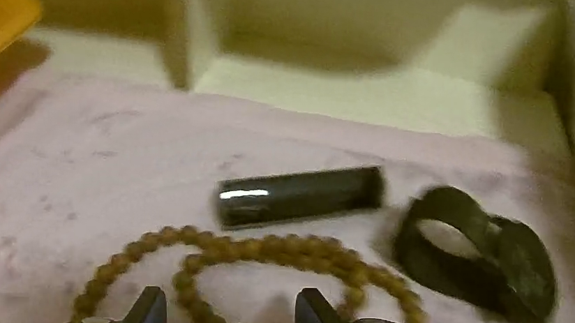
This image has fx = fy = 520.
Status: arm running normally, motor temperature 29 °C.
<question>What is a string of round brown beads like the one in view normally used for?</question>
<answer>It is normally worn as jewellery or used for counting prayers.</answer>
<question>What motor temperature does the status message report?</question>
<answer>The motor temperature is reported as 29 °C.</answer>
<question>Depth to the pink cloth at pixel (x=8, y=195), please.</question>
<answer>approx. 23.1 centimetres</answer>
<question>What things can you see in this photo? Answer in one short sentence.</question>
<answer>There is a shiny black cylinder, a string of brown beads, a dark looped object, a pale pink surface, an orange-yellow item at the edge and the tips of a gripper.</answer>
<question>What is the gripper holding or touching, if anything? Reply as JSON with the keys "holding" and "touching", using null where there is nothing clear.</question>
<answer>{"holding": null, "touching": null}</answer>
